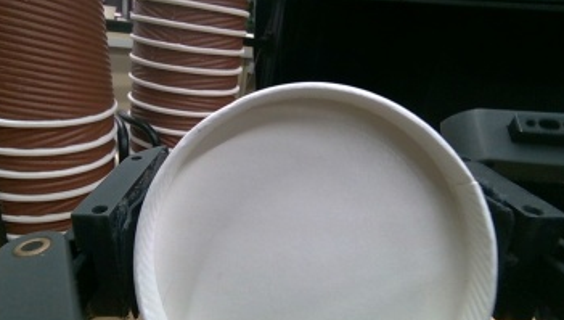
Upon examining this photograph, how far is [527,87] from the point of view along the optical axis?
3.191ft

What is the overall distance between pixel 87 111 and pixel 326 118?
0.550 ft

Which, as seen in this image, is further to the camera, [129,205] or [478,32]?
[478,32]

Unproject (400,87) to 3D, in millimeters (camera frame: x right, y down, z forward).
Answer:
(418, -256, 1266)

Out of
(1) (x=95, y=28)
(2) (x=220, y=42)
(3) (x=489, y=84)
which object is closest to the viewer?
(1) (x=95, y=28)

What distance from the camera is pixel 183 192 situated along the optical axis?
0.265 feet

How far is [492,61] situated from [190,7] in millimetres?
1062

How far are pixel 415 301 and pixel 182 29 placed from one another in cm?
22.0

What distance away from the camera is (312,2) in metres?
1.57

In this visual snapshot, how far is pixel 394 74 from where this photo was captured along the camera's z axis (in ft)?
4.22

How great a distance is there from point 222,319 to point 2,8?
0.18 meters

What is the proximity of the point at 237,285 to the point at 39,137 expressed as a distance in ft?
0.53

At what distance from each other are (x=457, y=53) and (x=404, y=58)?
0.597 ft

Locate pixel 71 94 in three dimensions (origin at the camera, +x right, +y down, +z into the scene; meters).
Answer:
(-0.116, -0.036, 0.184)

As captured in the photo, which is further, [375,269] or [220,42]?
[220,42]

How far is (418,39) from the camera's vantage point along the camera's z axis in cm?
121.5

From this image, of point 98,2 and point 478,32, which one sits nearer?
point 98,2

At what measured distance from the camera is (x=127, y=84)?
1.60 metres

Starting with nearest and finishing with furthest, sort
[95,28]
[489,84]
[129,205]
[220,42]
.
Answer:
[129,205] → [95,28] → [220,42] → [489,84]

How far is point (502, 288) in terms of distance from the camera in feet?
0.26

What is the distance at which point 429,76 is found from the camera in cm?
118.6

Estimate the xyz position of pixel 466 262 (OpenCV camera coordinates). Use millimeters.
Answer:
(40, 22, 78)

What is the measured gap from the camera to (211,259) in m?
0.08
